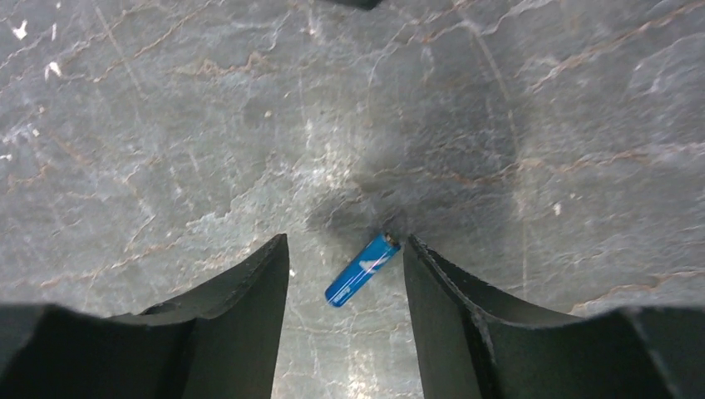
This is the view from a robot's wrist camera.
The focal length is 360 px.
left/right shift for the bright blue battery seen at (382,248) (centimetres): right 1.5
